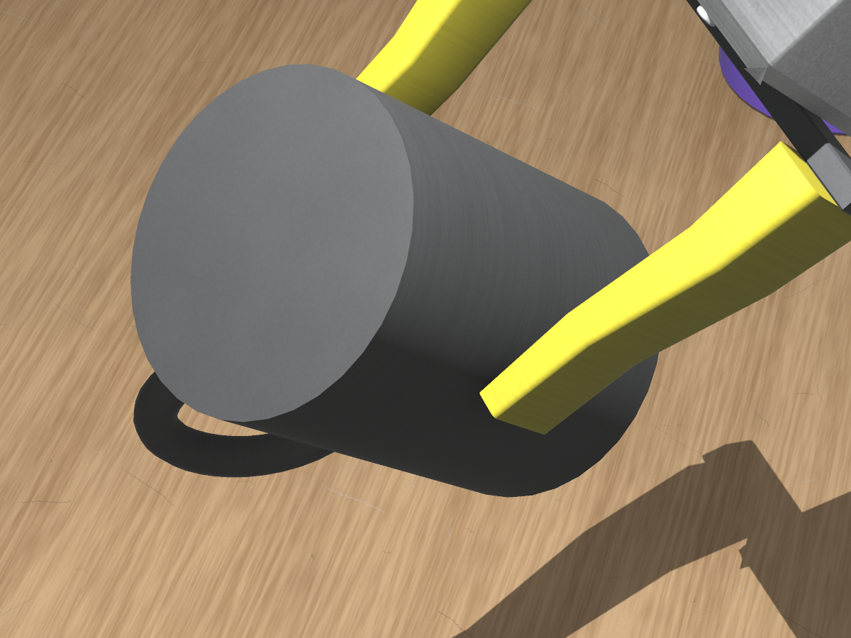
How far away from the viewer does pixel (471, 551) sit? Tell me briefly. Maybe 84.2 cm.
22 cm — is the mug at (363, 290) closer than that to the camera? no
Is pixel (335, 220) farther from the camera than pixel (734, 74), or is it the other way around? Tell me briefly. Pixel (734, 74) is further.
Let me know the depth of pixel (405, 129). Tell me briefly. The depth is 44.8 cm.
Would pixel (657, 368) be more than 130 cm from the camera in this shot? no
Pixel (743, 98) and pixel (662, 290): which one is nearer to the camera? Tell me briefly. That's pixel (662, 290).
